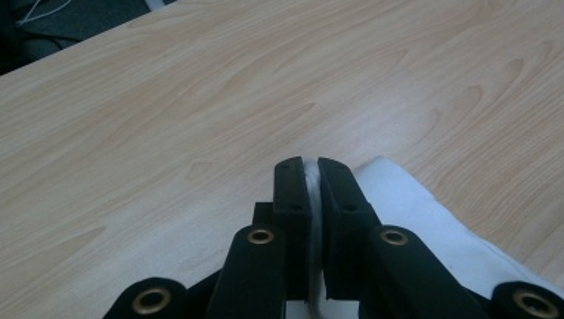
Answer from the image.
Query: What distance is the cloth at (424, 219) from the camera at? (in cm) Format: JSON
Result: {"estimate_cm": 18.5}
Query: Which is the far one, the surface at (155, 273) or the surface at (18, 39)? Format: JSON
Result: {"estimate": "surface at (18, 39)"}
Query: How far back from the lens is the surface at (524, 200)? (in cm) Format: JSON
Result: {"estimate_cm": 20.9}
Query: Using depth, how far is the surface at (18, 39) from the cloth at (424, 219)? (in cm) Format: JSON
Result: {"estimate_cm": 168.4}
